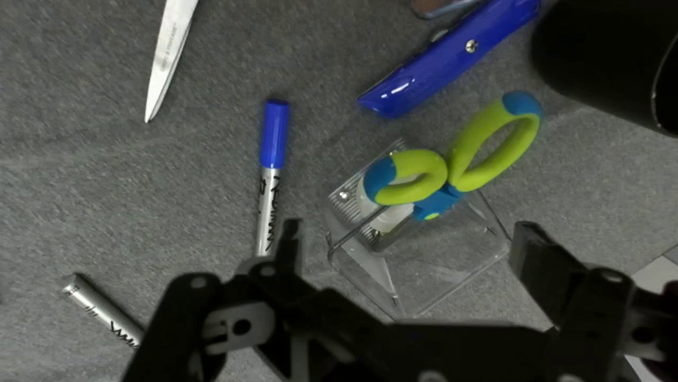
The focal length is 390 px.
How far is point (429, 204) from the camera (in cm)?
23.7
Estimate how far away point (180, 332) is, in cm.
8.8
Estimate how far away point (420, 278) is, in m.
0.385
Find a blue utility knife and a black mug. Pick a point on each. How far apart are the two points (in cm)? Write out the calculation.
Blue utility knife: pixel (450, 59), depth ~ 26.4 cm
Black mug: pixel (598, 59), depth ~ 23.3 cm
Difference across the image ~ 8.1 cm
Depth difference = 26.4 - 23.3 = 3.1 cm
Distance = sqrt(difference across the image**2 + depth difference**2) = sqrt(8.1**2 + 3.1**2) = 8.7 cm
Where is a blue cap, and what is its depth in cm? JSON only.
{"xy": [274, 135], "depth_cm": 26.0}
